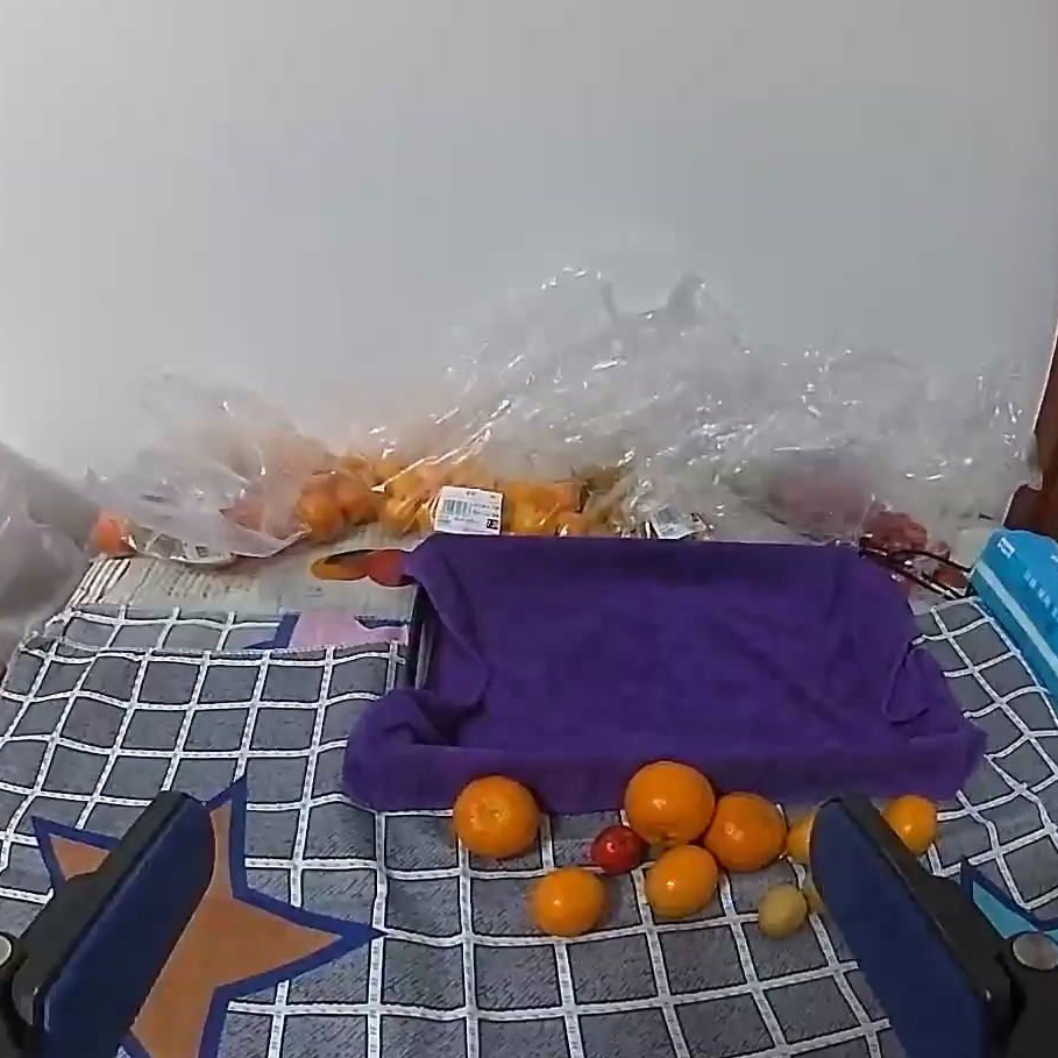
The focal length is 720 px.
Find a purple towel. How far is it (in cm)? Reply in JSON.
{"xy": [581, 660], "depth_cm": 45.2}
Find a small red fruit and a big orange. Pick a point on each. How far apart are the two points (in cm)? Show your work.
Small red fruit: pixel (619, 850), depth ~ 32.5 cm
Big orange: pixel (497, 812), depth ~ 32.8 cm
Offset in the image plane ~ 6.1 cm
Depth offset = 32.8 - 32.5 = 0.3 cm
Distance = sqrt(offset in the image plane**2 + depth offset**2) = sqrt(6.1**2 + 0.3**2) = 6.1 cm
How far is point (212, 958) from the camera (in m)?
0.274
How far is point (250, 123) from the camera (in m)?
0.459
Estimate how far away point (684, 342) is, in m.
0.550
